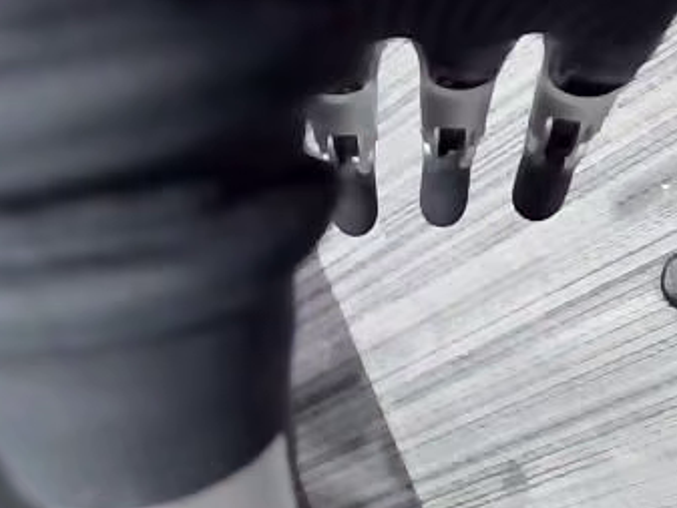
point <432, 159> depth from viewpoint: 17.1 cm
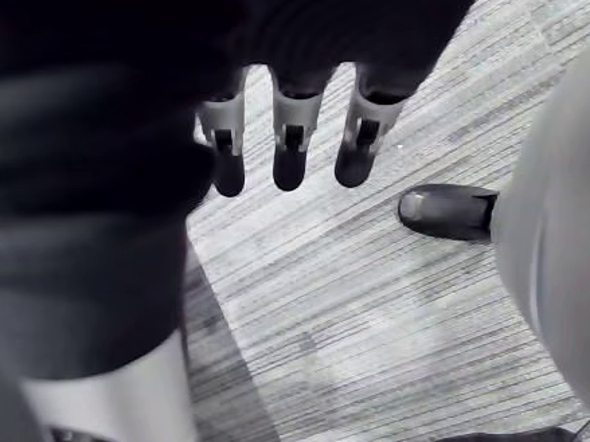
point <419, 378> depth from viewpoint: 58.2 cm
